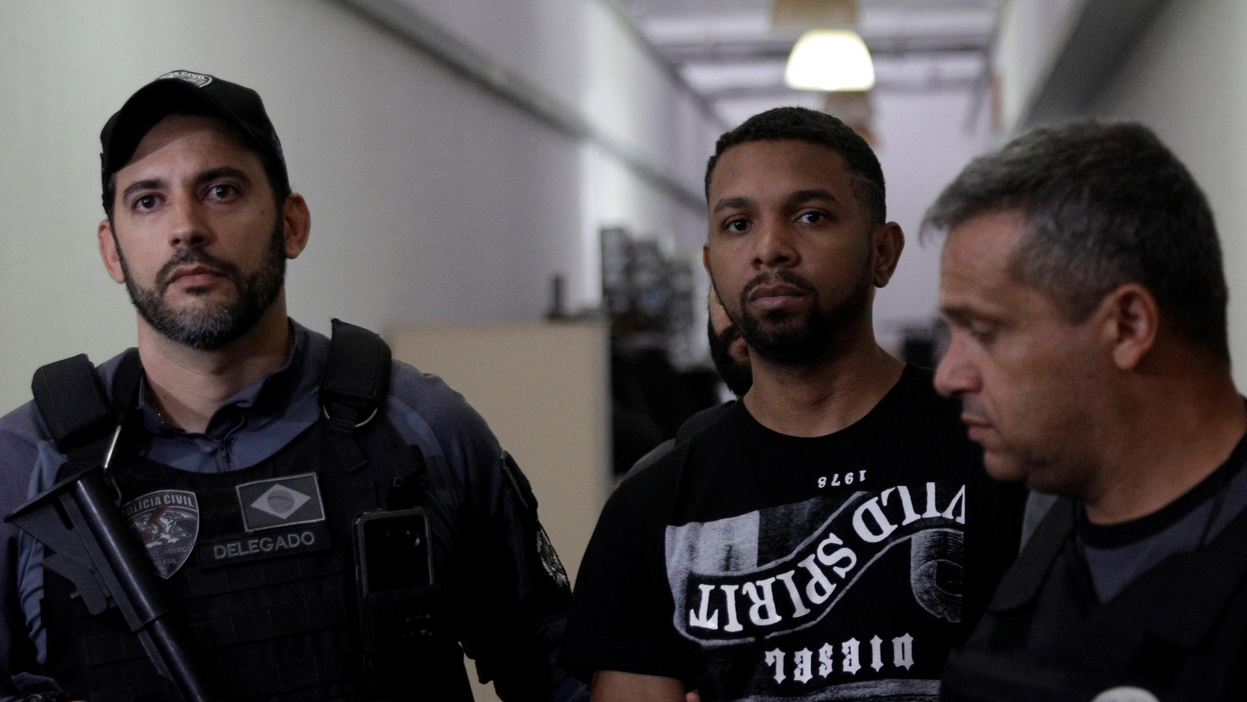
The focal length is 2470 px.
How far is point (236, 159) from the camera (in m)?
2.31
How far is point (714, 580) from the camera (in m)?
2.12
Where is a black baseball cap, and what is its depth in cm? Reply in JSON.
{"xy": [197, 105], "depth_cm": 228.8}
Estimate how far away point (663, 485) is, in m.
2.17
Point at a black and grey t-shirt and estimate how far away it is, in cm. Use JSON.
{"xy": [799, 615], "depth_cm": 208.5}
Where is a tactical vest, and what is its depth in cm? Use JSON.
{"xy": [287, 656], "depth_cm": 224.7}
